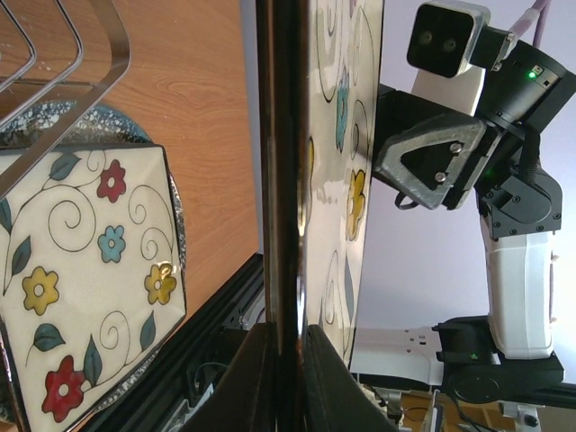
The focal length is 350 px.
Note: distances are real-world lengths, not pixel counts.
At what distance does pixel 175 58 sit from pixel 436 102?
359 millimetres

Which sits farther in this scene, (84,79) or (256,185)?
(256,185)

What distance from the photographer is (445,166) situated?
0.766 ft

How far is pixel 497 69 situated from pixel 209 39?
446 millimetres

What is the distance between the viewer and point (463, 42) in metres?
0.227

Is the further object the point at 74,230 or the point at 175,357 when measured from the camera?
the point at 175,357

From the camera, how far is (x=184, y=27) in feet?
1.607

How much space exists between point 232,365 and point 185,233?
0.447 metres

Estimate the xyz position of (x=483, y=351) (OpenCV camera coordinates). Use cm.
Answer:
(24.5, 16.5, 42.9)

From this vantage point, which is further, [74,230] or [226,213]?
[226,213]

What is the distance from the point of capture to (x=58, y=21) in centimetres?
29.7

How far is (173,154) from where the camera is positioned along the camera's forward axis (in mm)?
466

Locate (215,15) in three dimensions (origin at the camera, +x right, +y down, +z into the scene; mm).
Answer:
(-117, -339, 587)

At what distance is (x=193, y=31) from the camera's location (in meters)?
0.517

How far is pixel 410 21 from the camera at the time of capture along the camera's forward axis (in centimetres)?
67.1

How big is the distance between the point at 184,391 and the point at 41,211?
1.103 ft

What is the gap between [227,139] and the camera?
0.632 meters

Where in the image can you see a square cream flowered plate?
(346, 135)

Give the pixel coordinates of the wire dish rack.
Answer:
(91, 100)
